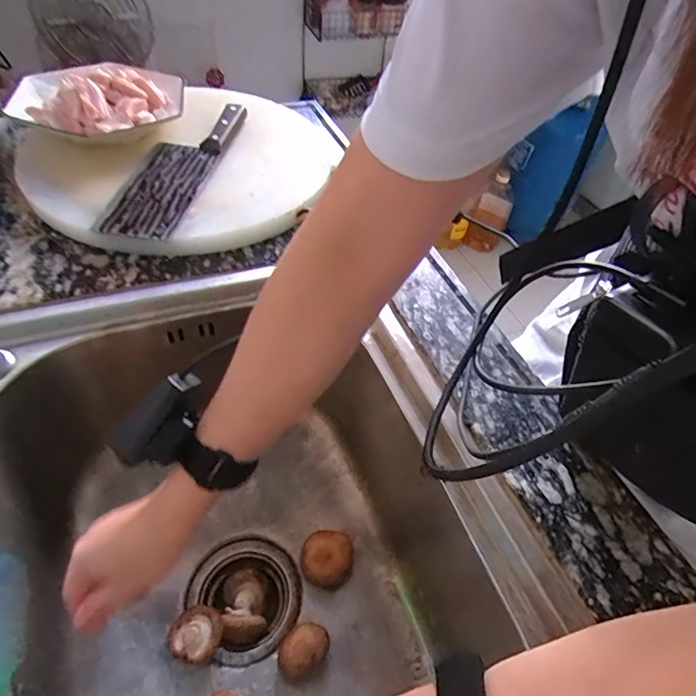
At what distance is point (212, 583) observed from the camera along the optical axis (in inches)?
18.12

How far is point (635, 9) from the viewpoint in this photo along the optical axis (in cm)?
17.8

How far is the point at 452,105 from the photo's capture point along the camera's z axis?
214 millimetres

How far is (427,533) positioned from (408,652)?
110 mm

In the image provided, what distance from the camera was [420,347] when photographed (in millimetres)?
420

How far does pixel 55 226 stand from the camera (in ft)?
1.573

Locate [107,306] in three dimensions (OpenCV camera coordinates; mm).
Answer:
(-227, -39, 428)

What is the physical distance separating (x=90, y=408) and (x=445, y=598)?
396 millimetres

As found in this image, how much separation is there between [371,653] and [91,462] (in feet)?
1.111

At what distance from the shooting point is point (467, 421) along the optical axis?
371mm

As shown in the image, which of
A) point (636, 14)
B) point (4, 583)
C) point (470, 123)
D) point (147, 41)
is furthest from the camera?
point (147, 41)

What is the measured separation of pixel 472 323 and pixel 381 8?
3.887 ft

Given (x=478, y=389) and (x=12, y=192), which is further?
(x=12, y=192)

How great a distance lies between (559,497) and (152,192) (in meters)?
0.493

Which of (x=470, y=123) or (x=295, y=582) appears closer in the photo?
(x=470, y=123)

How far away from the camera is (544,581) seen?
0.300m

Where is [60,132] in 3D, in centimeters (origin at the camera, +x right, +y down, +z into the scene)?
(-33.0, -24.7, 51.9)

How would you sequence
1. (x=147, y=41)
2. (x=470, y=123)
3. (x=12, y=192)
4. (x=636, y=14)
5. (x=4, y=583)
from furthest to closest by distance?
(x=147, y=41) > (x=12, y=192) > (x=4, y=583) > (x=470, y=123) > (x=636, y=14)

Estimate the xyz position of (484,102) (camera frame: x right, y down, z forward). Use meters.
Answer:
(0.065, -0.117, 0.215)

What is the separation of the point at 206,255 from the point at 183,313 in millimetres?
73

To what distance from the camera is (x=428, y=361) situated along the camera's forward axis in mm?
413

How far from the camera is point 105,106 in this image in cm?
53.6

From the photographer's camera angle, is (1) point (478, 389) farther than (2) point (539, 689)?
Yes
